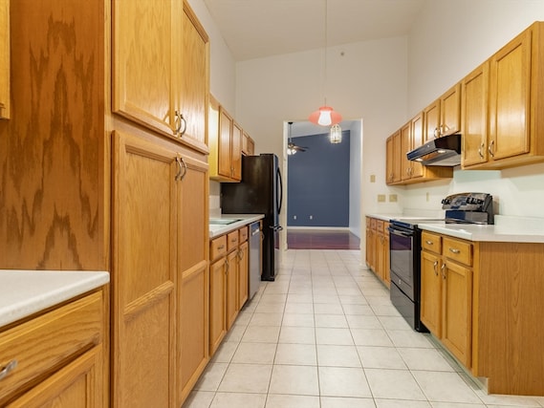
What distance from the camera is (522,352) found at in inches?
65.8

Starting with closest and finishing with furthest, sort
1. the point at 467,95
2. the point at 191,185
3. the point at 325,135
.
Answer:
1. the point at 191,185
2. the point at 467,95
3. the point at 325,135

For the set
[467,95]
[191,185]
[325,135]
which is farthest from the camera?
[325,135]

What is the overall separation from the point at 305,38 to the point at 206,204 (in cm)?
387

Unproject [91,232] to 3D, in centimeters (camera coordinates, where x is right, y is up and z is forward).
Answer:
(-51, -8, 89)

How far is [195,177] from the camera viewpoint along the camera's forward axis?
163 cm

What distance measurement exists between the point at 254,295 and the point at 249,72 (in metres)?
3.63

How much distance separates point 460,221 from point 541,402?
1467mm

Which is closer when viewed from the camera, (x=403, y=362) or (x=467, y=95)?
(x=403, y=362)

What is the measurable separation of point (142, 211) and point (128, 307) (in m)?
0.32

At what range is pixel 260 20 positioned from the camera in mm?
4067

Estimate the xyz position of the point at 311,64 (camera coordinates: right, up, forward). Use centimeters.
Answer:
(63, 225, 507)

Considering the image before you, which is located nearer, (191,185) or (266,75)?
(191,185)

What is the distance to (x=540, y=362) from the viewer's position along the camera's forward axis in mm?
1661

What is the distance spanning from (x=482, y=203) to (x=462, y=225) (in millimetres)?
317

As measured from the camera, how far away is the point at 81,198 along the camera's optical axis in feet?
2.90

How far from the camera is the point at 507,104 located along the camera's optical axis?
195 cm

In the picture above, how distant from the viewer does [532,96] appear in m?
1.74

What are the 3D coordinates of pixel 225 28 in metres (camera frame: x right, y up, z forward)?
(-0.62, 2.32, 4.14)

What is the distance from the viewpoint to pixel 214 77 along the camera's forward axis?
3990mm

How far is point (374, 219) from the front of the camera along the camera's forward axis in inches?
172

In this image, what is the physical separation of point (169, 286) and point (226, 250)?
971mm

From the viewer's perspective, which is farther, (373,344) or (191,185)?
(373,344)
